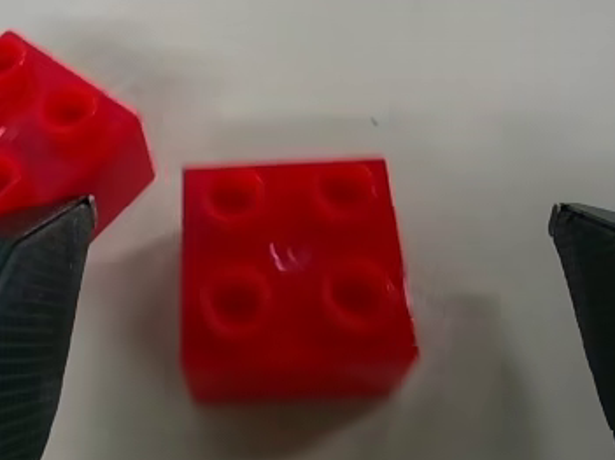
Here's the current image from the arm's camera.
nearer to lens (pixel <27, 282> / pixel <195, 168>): pixel <27, 282>
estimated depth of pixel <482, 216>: 11.3 centimetres
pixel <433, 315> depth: 10.8 centimetres
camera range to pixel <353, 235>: 9.8 centimetres
